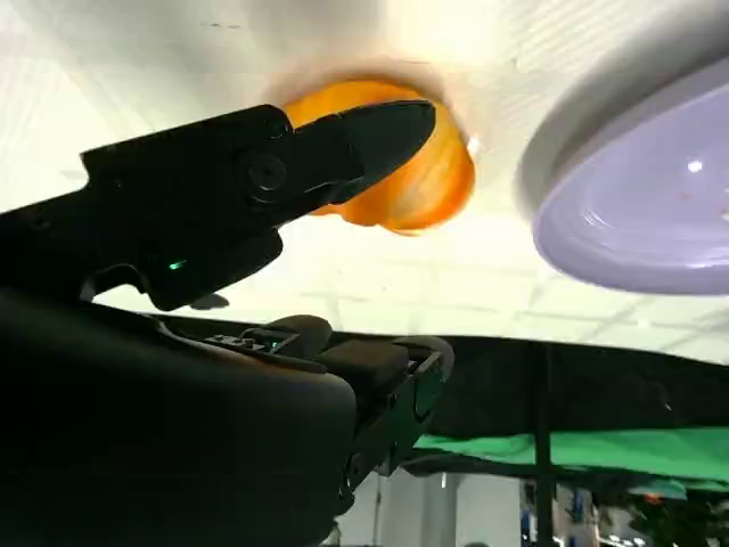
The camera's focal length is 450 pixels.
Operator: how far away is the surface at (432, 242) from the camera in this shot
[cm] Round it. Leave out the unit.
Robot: 31
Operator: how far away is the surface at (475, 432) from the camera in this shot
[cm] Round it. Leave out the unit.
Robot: 75
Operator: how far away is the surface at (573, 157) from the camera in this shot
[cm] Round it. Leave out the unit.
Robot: 20
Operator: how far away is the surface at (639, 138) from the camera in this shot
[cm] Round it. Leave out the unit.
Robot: 19
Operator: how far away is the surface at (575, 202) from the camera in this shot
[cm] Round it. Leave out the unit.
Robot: 23
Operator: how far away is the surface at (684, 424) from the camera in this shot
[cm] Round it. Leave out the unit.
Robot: 74
